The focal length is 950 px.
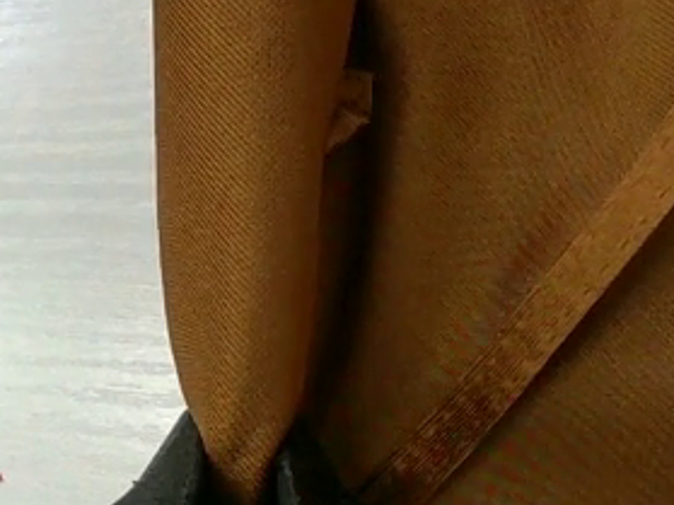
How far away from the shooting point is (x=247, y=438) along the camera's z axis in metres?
0.124

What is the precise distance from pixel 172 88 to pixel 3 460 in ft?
0.279

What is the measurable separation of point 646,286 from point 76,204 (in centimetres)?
9.5

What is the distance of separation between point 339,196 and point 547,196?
2.9 centimetres

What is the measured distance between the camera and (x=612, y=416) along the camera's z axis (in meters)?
0.133

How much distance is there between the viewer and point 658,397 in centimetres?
13.1

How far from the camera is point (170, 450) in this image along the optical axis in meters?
0.131

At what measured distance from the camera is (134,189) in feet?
0.532

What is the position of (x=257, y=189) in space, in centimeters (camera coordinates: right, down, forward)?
(-1.1, -0.8, 12.3)

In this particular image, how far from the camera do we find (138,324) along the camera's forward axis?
16.2cm

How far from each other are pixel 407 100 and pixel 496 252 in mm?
26

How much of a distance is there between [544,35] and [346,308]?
0.157ft

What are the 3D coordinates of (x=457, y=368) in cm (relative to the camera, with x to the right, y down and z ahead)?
(1.7, 1.7, 13.8)

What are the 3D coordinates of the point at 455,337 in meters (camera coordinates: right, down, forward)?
(0.017, 0.012, 0.139)

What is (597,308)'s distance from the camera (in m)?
0.134

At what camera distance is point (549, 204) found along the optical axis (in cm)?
13.7

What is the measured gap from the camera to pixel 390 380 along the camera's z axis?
141mm

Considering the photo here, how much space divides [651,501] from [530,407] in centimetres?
2.0
